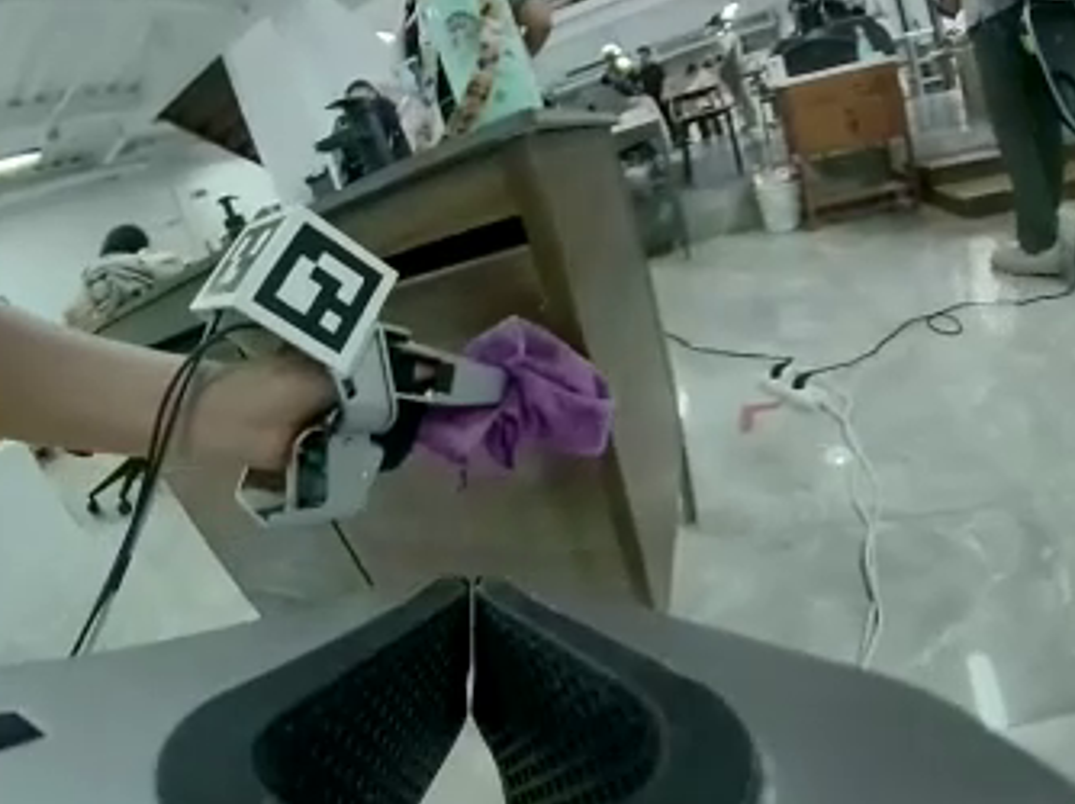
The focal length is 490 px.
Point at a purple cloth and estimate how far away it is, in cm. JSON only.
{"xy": [555, 403], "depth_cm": 33.4}
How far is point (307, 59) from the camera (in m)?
3.213
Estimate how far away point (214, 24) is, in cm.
321.7
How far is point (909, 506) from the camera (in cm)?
66.1
